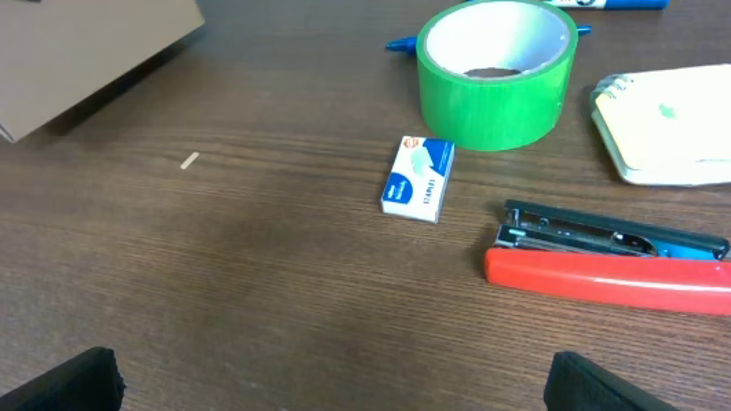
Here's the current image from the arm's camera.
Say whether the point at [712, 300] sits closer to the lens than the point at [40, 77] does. yes
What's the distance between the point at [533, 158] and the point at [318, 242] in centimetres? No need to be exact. Looks like 14 centimeters.
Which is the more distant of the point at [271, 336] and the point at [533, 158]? Looks like the point at [533, 158].
